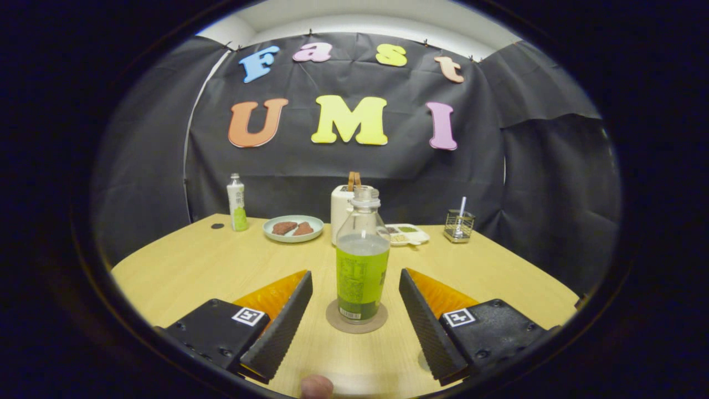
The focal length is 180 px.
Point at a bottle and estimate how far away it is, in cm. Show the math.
Position in the image: (363, 234)
Opposite edges: (336, 255), (388, 255)
Size in the image = 388 - 336 = 52 px
Actual size ~ 5.0 cm
Depth = focal length * actual size / size in the image = 180 * 5.0 / 52 = 17.3 cm
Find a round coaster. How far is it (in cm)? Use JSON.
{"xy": [355, 328], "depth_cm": 17.2}
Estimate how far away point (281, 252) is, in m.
0.387
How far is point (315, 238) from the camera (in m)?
0.502
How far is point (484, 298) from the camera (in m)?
0.206
